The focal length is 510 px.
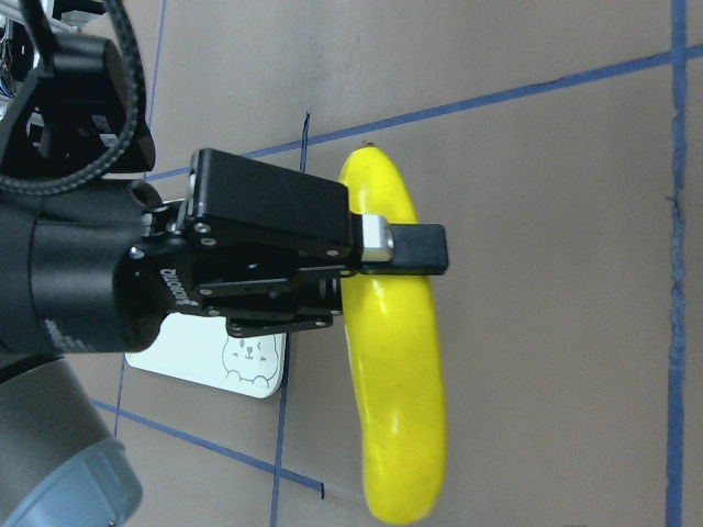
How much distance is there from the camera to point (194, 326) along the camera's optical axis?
738 millimetres

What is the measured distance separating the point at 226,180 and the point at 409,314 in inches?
3.86

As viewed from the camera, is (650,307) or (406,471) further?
(650,307)

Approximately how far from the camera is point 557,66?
0.438 m

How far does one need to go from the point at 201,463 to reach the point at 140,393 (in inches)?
7.68

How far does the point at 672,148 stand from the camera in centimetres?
37.4

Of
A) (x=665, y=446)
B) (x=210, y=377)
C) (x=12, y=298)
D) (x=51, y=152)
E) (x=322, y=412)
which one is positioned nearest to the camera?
(x=12, y=298)

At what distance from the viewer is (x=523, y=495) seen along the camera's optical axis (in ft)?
1.355

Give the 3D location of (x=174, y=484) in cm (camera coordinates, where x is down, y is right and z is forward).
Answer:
(31.8, -25.5, 72.3)

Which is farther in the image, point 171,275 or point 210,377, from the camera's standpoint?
point 210,377

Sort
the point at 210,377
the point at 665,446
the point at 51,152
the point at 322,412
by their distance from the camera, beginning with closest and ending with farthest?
the point at 51,152, the point at 665,446, the point at 322,412, the point at 210,377

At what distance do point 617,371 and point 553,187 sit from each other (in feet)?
0.512

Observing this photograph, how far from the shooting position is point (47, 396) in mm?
267

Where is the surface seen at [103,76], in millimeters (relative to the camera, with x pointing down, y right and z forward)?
(-77, -104, 211)

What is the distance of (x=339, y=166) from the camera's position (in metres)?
0.592

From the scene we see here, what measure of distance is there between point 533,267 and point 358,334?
0.249 m

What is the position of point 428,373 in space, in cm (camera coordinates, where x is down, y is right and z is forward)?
(5.1, 3.4, 23.0)

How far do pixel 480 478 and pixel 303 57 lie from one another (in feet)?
1.739

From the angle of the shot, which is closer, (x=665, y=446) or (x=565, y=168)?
(x=665, y=446)

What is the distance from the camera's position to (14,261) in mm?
201

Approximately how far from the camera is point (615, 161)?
1.309 ft

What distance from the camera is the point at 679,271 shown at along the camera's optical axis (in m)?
0.362

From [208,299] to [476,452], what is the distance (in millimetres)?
310
